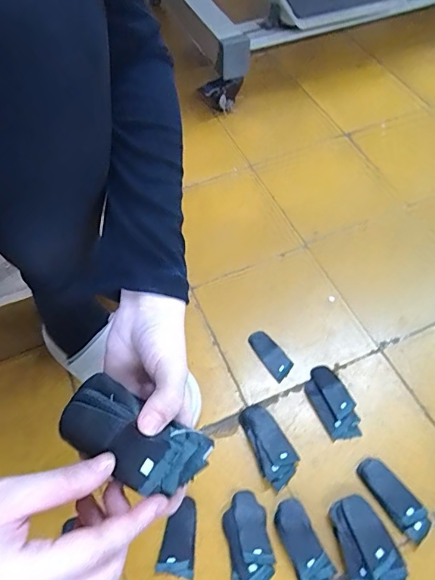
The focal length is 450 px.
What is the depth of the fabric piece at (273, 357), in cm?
61.2
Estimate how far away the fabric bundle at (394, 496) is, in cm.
50.2
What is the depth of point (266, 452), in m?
0.533
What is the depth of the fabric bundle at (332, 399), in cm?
56.6
